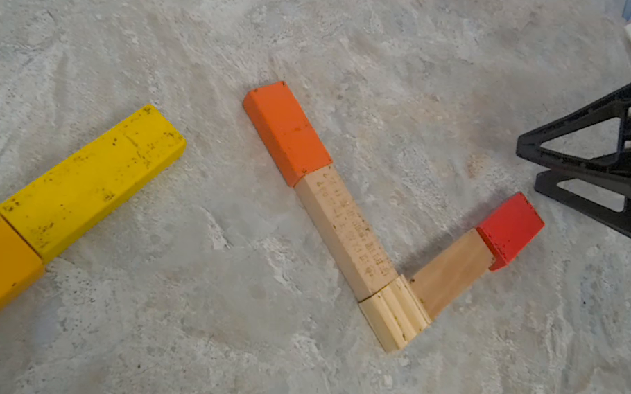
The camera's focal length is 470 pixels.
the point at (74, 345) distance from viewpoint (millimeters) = 198
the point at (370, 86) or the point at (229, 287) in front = point at (229, 287)
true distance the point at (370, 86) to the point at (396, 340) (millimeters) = 181
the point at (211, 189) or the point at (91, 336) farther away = point at (211, 189)
